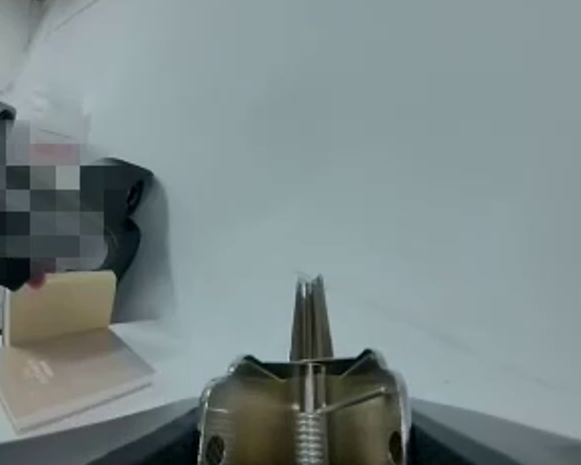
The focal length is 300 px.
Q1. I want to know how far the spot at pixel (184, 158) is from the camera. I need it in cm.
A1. 85.2 cm

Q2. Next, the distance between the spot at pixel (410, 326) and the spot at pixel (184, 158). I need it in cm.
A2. 74.0 cm

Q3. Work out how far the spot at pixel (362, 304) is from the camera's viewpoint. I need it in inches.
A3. 20.9 in

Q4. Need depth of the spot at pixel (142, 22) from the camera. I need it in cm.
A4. 119.6 cm

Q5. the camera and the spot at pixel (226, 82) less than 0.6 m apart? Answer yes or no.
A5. No

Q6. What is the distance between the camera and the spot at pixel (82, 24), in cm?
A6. 181.7 cm

